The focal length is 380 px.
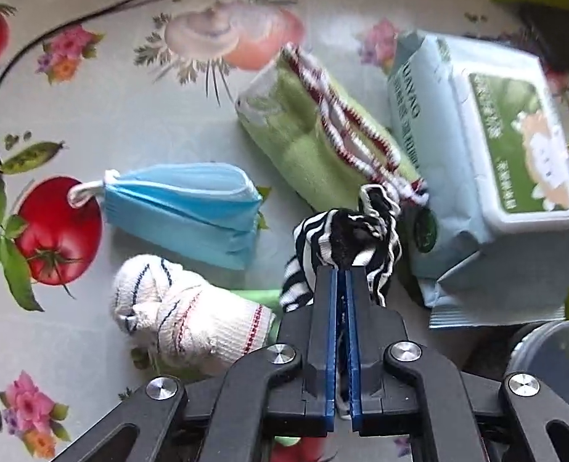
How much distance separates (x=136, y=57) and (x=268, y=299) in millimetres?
187

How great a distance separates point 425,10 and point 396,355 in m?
0.292

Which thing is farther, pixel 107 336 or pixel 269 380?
pixel 107 336

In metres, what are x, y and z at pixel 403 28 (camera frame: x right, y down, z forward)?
(0.090, -0.156, 0.252)

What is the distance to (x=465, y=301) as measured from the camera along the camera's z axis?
0.175 m

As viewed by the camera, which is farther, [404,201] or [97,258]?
[97,258]

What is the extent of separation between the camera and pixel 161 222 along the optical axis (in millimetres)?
188

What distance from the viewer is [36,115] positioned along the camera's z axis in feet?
0.718

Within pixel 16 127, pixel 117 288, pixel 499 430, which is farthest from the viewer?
pixel 16 127

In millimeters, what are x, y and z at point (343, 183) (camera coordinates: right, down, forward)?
(29, -23, 184)

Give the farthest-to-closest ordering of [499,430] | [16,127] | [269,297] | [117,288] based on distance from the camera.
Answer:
[16,127] > [269,297] > [117,288] > [499,430]

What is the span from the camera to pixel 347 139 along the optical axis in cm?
17.6

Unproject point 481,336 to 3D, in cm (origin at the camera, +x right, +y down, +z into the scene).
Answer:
(11.7, 6.8, 20.4)

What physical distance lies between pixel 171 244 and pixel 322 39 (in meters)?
0.174

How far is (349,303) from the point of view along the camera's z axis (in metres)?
0.103

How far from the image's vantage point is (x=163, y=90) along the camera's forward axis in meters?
0.228

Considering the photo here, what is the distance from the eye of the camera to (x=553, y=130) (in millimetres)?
165

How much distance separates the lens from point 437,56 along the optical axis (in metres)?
0.178

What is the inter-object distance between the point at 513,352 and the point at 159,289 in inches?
6.66

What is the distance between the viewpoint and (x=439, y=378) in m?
0.071

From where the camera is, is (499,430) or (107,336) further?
(107,336)

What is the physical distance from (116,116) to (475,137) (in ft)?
0.701

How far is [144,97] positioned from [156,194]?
0.084 metres
